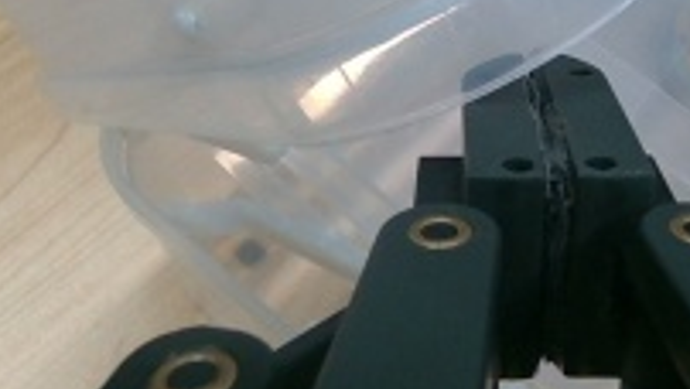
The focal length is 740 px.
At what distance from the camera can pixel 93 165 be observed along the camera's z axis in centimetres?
34.0

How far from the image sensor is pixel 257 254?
32.0cm

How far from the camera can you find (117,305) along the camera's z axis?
31.2 centimetres

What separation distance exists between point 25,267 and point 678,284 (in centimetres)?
29.8

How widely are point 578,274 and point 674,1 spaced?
0.352m

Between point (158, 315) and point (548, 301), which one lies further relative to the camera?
point (158, 315)

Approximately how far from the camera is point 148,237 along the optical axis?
0.325 meters

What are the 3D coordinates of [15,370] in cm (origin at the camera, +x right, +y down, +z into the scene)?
(-11.8, 6.3, 30.2)

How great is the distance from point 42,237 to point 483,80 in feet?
0.872

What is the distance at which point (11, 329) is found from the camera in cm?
30.8

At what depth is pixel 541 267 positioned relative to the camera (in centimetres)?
8.4

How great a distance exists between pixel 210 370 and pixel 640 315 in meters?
0.043

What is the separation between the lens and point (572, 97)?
9.9 centimetres

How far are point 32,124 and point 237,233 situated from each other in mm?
105

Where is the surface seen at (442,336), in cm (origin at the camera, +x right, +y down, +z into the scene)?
(0.8, 1.2, 6.2)

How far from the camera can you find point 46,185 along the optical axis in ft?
1.100

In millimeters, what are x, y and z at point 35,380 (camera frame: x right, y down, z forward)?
(-110, 67, 300)

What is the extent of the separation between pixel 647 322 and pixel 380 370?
0.031 metres

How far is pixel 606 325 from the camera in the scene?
0.275 ft
